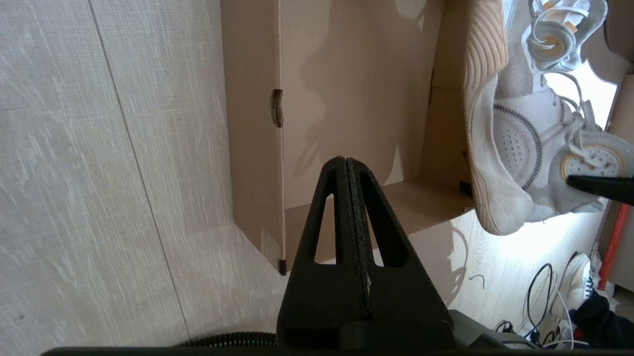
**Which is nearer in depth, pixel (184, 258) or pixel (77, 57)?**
pixel (77, 57)

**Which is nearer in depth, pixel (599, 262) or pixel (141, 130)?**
pixel (141, 130)

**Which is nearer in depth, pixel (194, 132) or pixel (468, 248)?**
pixel (194, 132)

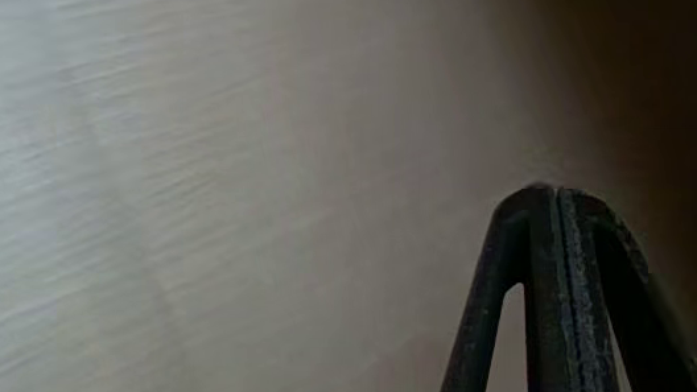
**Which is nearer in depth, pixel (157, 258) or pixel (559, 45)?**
pixel (157, 258)

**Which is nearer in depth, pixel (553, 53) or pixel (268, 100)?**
pixel (268, 100)

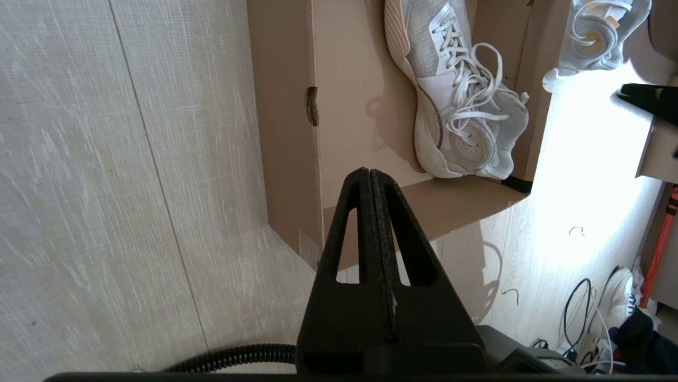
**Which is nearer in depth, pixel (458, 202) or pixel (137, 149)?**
pixel (137, 149)

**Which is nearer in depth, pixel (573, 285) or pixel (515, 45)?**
pixel (515, 45)

